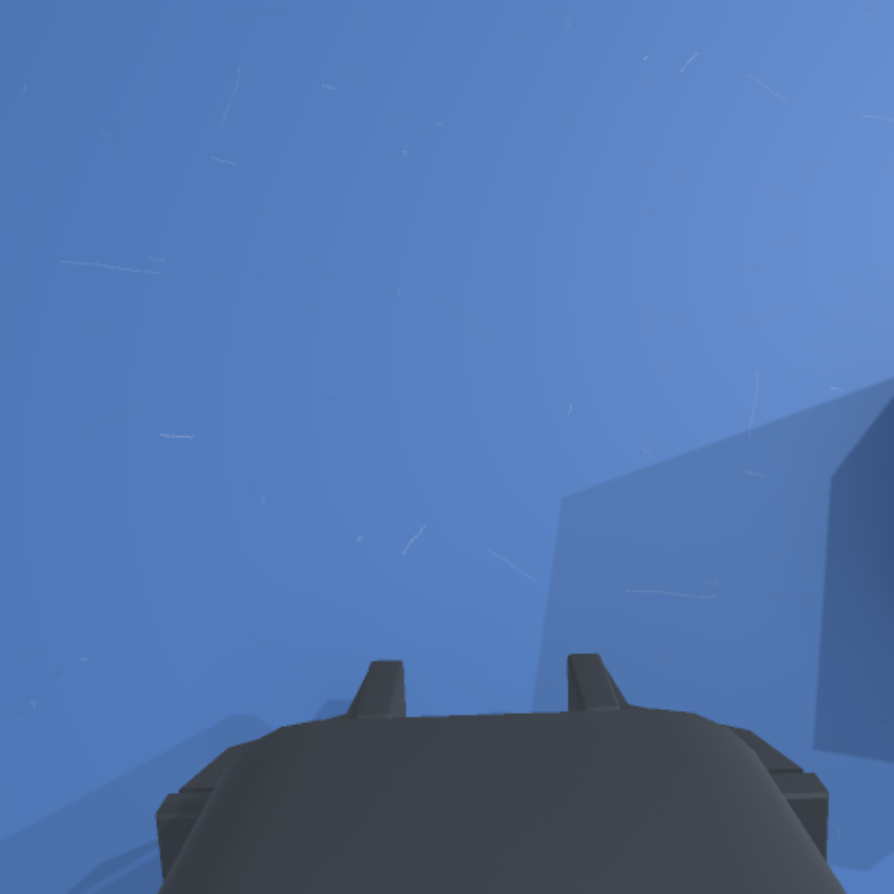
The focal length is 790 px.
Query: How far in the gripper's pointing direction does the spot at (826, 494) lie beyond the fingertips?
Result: Approximately 4.2 centimetres.
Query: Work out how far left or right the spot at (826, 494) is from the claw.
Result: Right 8.7 centimetres.
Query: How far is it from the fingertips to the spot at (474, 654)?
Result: Approximately 1.5 centimetres.
